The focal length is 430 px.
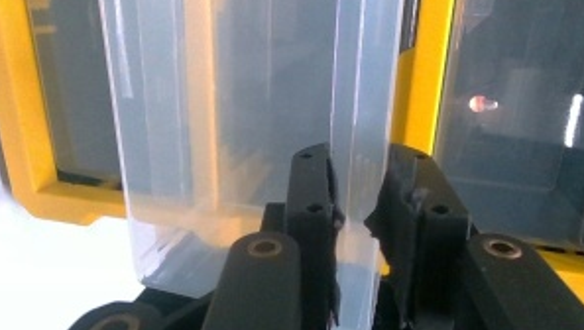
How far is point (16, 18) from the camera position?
20.0cm

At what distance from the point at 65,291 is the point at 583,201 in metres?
0.301

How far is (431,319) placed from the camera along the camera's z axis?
3.17 inches

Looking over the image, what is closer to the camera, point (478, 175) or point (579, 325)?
point (579, 325)

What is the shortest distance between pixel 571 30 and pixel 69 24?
213 millimetres

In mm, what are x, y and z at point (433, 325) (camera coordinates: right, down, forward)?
(27, 31, 81)

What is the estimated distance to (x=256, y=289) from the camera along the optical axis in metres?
0.062

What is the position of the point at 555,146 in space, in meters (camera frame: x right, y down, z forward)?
(0.109, -0.008, 0.169)

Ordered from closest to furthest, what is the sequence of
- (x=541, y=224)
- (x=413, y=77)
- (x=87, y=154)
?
(x=413, y=77), (x=541, y=224), (x=87, y=154)

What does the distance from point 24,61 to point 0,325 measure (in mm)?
146

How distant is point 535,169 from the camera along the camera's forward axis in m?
0.175

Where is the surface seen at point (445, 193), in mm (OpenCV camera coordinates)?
(30, 6, 82)

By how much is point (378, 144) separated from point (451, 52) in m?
0.093

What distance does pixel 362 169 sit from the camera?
0.094 meters

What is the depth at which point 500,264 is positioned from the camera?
0.215ft

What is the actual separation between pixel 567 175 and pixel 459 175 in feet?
0.143

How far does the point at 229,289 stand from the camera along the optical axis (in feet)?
0.203

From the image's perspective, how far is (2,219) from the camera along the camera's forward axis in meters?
0.237

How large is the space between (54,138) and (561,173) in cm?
24.2

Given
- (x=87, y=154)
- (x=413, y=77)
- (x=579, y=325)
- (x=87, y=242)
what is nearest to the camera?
(x=579, y=325)

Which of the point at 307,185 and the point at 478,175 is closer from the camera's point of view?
the point at 307,185

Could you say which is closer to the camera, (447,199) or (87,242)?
(447,199)

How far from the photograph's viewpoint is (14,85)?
0.677 feet
